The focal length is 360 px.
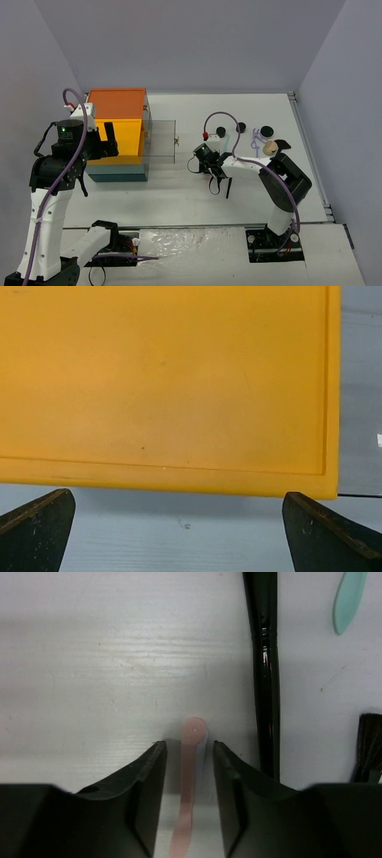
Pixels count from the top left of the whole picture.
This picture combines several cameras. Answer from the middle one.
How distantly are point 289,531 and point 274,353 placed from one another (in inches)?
5.11

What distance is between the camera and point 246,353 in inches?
9.16

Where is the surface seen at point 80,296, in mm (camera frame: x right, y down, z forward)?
(-70, -84, 232)

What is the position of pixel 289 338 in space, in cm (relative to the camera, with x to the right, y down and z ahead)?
(6.4, -5.9, 23.6)

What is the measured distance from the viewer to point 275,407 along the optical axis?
0.746ft

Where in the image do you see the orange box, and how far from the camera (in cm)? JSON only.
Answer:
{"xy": [148, 367], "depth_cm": 22.8}

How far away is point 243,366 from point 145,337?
2.55 inches

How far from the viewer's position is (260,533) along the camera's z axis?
0.440 m

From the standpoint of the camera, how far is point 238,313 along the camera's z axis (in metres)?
0.237

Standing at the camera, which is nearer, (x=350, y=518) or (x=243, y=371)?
(x=243, y=371)

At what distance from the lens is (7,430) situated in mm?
215

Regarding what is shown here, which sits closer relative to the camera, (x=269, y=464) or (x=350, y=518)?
(x=269, y=464)

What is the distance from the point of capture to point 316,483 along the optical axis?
218 mm

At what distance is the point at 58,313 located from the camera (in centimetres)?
23.0

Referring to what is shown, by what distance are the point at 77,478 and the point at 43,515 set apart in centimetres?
9.4

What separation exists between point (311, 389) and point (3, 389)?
0.193 metres

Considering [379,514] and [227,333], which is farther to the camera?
[379,514]

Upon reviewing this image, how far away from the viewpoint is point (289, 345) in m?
0.235
